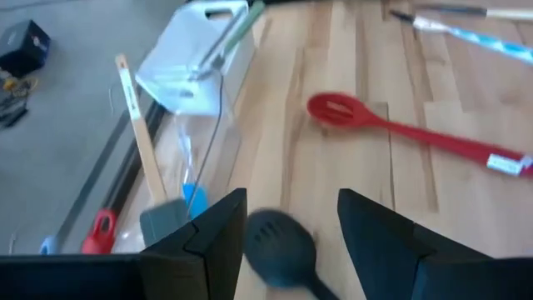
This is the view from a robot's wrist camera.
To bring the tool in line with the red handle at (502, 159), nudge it right.
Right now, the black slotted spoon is 18.4 cm from the gripper tips.
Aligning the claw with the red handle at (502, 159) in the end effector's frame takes 23.6 cm right and 4.8 cm down.
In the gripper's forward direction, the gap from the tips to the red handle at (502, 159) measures 16.7 cm.
